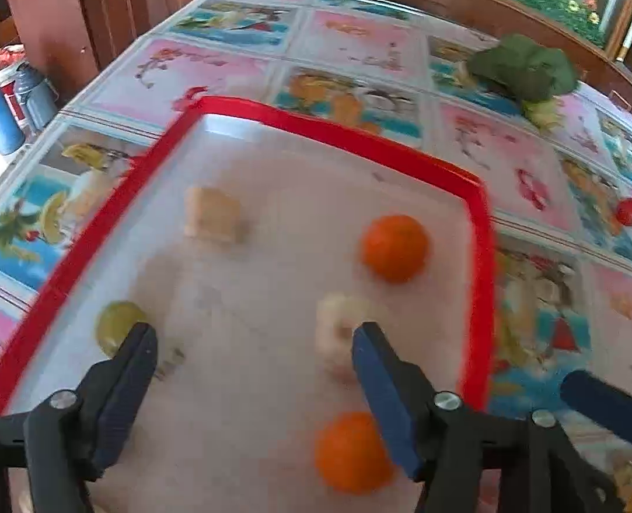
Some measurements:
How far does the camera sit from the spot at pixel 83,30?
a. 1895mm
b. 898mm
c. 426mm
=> b
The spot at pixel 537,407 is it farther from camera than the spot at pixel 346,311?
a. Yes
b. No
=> a
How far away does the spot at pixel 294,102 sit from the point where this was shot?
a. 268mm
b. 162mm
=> a
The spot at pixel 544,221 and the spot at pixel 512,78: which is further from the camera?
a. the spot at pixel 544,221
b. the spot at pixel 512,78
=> b
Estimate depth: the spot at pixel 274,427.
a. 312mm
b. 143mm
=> b
